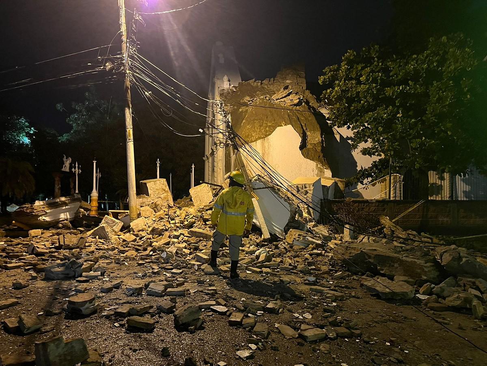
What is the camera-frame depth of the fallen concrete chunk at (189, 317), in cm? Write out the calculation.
Edges: (173, 316), (201, 316)
Physical size parallel to the image plane ≈ 29.0 cm
Size in pixels = 201 − 173 = 28 px
Focal length ≈ 300 px
Distance = focal length × physical size ÷ size in pixels = 300 × 29.0 ÷ 28 = 310.7 cm
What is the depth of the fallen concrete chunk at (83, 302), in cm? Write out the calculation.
Edges: (66, 304), (96, 304)
Physical size parallel to the image plane ≈ 33.9 cm
Size in pixels = 96 − 66 = 30 px
Distance = focal length × physical size ÷ size in pixels = 300 × 33.9 ÷ 30 = 339.0 cm
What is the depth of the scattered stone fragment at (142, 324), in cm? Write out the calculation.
Edges: (126, 321), (155, 325)
Physical size parallel to the image plane ≈ 29.6 cm
Size in pixels = √((155 − 126)² + (325 − 321)²) = 29 px
Distance = focal length × physical size ÷ size in pixels = 300 × 29.6 ÷ 29 = 306.2 cm
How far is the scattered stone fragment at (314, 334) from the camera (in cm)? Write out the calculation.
Edges: (299, 336), (326, 332)
Physical size parallel to the image plane ≈ 26.1 cm
Size in pixels = √((326 − 299)² + (336 − 332)²) = 27 px
Distance = focal length × physical size ÷ size in pixels = 300 × 26.1 ÷ 27 = 290.0 cm
